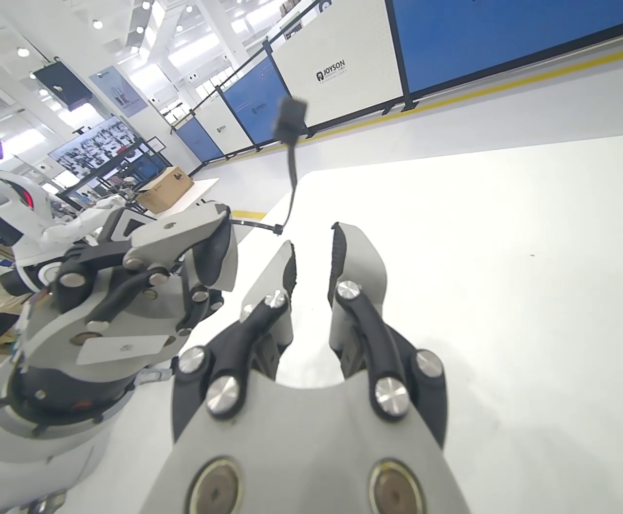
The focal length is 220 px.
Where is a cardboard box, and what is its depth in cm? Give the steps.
Location: (158, 195)
Opposite edges: (145, 207), (182, 171)
Span in pixels = √((182 - 145)² + (207 - 171)²) = 52 px
Actual span ≈ 35.5 cm
Depth = focal length · actual span / span in pixels = 220 · 35.5 / 52 = 150.2 cm
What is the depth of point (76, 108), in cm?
331.9
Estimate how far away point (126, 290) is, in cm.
10.7
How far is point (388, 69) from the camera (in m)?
2.072
